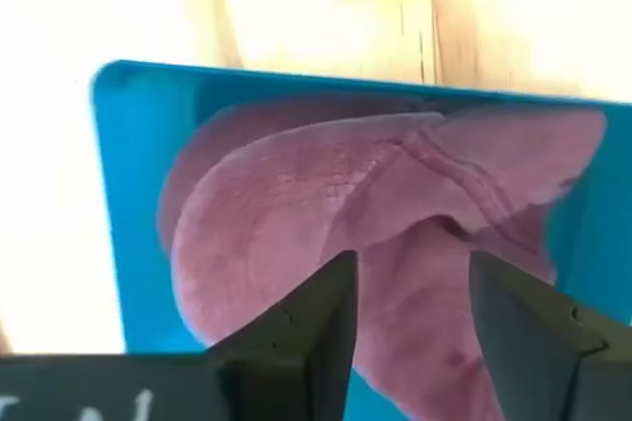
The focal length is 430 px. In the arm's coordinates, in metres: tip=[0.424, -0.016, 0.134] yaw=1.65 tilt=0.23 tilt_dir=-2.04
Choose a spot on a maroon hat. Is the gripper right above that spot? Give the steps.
Maroon hat: pixel (387, 181)
Going straight down, the gripper lands at: (437, 197)
Gap right in the picture: about -0.024 m
Gap up in the picture: about 0.007 m
Picture right, in the arm's axes = (cos(yaw), sin(yaw)) = (cos(1.65), sin(1.65)) = (-0.079, 0.997)
Picture up, in the arm's axes = (-sin(yaw), cos(yaw)) = (-0.997, -0.079)
Move = gap right * picture right + gap up * picture up = -0.024 * (-0.079, 0.997) + 0.007 * (-0.997, -0.079) = (-0.005, -0.024) m
Goal = tip + move = (0.424, -0.016) + (-0.005, -0.024) = (0.419, -0.040) m
Length of the move = sqrt((-0.005)^2 + (-0.024)^2) = 0.025 m
Lined up (within 0.02 m)? 0.025 >= 0.02, so no
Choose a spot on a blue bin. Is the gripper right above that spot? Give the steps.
Blue bin: pixel (137, 155)
Going straight down, the gripper lands at: (437, 197)
Gap right in the picture: about -0.160 m
Gap up in the picture: about 0.016 m
Picture right, in the arm's axes = (cos(yaw), sin(yaw)) = (cos(1.65), sin(1.65)) = (-0.079, 0.997)
Picture up, in the arm's axes = (-sin(yaw), cos(yaw)) = (-0.997, -0.079)
Move = gap right * picture right + gap up * picture up = -0.160 * (-0.079, 0.997) + 0.016 * (-0.997, -0.079) = (-0.003, -0.161) m
Goal = tip + move = (0.424, -0.016) + (-0.003, -0.161) = (0.421, -0.177) m
Length of the move = sqrt((-0.003)^2 + (-0.161)^2) = 0.161 m
Lined up (within 0.02 m)? 0.161 >= 0.02, so no
